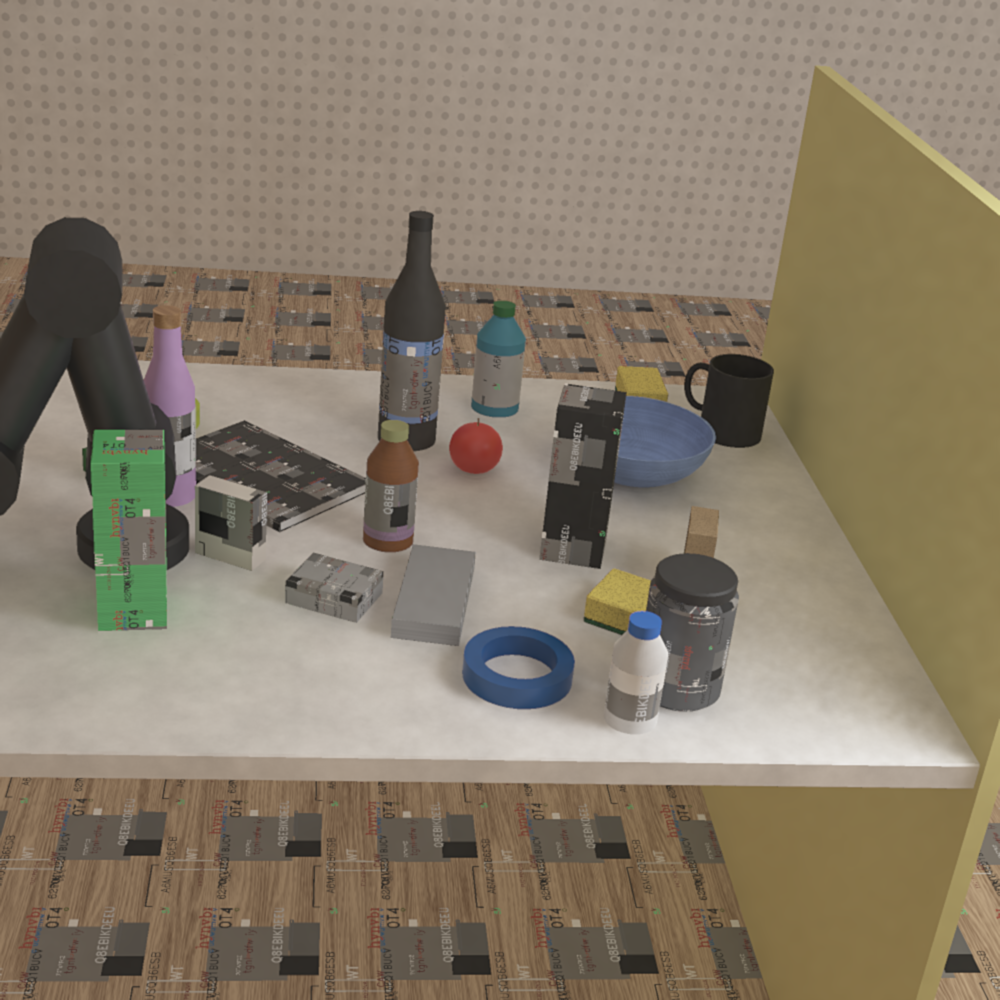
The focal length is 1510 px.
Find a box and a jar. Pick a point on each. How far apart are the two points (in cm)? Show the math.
Box: at (433, 595), depth ≈ 158.6 cm
Jar: at (694, 626), depth ≈ 142.9 cm
Difference across the image ≈ 25.4 cm
Depth difference = 158.6 − 142.9 = 15.7 cm
Straight-line distance = √(difference across the image² + depth difference²) = √(25.4² + 15.7²) = 29.9 cm
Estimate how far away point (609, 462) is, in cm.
165.0
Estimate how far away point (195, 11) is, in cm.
405.2
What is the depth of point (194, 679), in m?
1.458
